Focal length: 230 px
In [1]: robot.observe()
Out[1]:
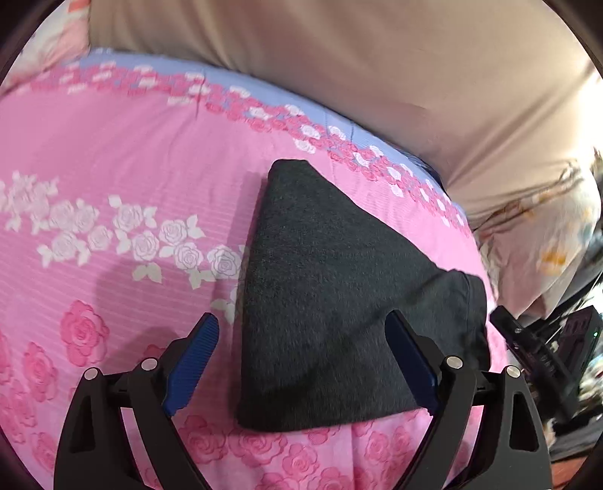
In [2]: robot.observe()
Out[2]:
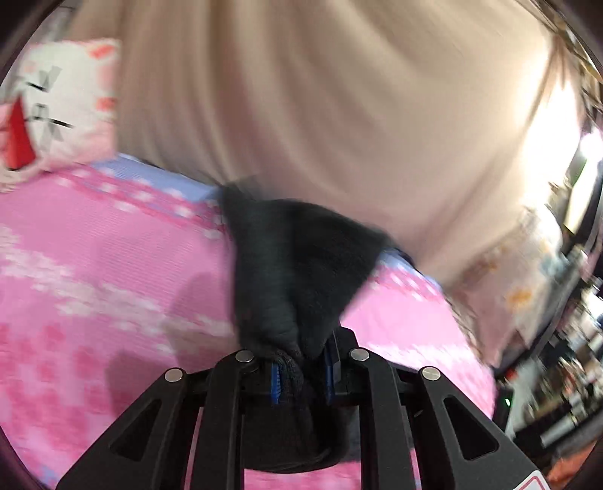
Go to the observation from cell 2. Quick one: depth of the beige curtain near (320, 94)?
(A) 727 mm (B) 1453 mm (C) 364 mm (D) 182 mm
(C)
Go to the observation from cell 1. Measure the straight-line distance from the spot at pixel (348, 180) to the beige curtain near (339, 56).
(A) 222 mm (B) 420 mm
(A)
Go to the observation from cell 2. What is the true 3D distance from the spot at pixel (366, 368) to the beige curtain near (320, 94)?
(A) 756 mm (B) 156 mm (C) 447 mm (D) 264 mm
(C)
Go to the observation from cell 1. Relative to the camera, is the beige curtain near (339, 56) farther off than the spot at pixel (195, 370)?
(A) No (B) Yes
(B)
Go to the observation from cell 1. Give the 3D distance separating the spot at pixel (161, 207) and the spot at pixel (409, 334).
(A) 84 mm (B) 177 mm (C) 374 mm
(B)
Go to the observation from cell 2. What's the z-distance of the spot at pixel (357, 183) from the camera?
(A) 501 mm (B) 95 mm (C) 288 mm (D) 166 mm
(A)
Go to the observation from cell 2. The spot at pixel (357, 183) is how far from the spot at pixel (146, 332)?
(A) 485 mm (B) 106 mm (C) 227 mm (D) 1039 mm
(A)
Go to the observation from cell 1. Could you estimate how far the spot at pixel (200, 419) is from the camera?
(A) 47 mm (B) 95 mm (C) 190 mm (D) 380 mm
(B)
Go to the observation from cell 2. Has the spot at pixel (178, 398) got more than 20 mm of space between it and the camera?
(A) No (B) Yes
(B)
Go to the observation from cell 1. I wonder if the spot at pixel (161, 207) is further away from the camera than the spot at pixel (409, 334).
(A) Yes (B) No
(A)
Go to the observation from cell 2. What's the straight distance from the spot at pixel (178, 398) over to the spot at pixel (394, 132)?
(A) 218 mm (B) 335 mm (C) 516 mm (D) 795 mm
(C)
